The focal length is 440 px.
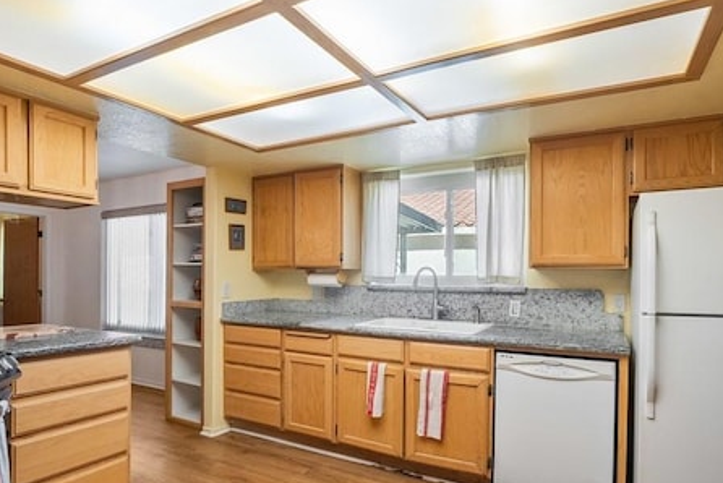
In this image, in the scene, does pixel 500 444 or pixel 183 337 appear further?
pixel 183 337

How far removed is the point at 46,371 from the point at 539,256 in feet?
8.31

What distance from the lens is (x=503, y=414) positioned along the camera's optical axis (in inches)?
92.7

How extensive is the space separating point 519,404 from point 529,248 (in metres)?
0.90

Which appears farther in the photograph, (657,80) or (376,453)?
(376,453)

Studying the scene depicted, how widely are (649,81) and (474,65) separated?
76 centimetres

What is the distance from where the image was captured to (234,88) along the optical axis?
80.0 inches

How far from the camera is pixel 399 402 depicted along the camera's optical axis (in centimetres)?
267

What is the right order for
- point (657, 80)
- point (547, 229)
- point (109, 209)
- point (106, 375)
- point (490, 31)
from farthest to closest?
point (109, 209), point (547, 229), point (106, 375), point (657, 80), point (490, 31)

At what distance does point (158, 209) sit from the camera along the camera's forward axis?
4.67 m

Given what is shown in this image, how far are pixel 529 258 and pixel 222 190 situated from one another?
2351 mm

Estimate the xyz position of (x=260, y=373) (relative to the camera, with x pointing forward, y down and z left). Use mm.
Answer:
(3247, 985, 743)

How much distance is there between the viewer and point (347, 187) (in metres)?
3.40

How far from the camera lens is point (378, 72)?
1.81 metres

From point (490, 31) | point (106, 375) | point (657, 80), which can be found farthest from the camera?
point (106, 375)

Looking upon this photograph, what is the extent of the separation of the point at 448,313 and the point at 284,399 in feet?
4.33

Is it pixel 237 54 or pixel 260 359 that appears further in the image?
pixel 260 359

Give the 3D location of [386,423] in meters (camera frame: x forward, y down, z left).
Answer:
(2.70, 1.14, -0.16)

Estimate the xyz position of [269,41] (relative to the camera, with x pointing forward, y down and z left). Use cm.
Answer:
(161, -70, 32)

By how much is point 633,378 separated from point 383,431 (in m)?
1.44

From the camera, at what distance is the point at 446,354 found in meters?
2.53

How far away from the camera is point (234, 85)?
2.00 m

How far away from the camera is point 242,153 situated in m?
3.05
